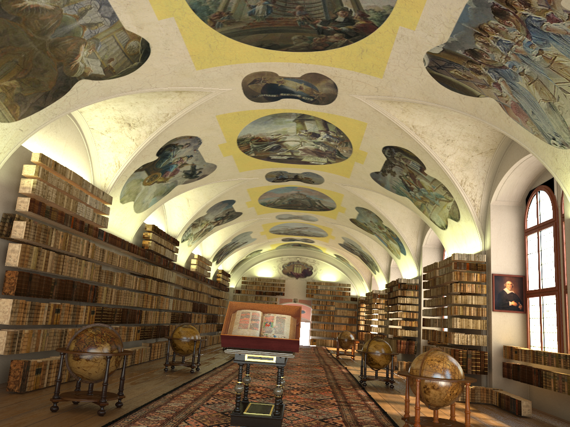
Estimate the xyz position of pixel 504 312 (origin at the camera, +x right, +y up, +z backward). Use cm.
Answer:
(578, -235, -1302)

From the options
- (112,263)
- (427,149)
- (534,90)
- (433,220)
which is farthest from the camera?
(433,220)

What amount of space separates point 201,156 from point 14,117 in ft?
24.0

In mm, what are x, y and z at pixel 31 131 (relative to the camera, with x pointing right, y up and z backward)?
(-5163, 1873, -10050)

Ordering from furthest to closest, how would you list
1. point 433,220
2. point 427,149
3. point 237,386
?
point 433,220
point 427,149
point 237,386

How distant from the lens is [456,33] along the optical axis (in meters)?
8.62

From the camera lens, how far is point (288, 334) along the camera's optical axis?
7.84 meters

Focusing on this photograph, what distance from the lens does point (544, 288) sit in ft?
39.7

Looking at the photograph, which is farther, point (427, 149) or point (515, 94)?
point (427, 149)

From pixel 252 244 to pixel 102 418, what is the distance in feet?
87.8

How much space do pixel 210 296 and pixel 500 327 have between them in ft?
75.4

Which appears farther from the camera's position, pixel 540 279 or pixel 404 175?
pixel 404 175

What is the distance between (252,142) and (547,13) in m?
10.3

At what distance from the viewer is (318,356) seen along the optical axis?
84.0ft

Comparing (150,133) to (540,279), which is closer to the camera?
(540,279)

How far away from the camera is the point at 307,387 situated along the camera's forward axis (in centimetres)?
1305

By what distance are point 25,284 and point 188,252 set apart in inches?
595

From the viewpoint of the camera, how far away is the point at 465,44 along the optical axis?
8.76 m

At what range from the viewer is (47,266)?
1075cm

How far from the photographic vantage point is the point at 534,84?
8.46 meters

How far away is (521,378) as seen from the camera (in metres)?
11.6

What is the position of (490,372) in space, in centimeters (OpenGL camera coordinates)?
(535, -389, -1285)

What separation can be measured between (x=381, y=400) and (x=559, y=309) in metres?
4.59
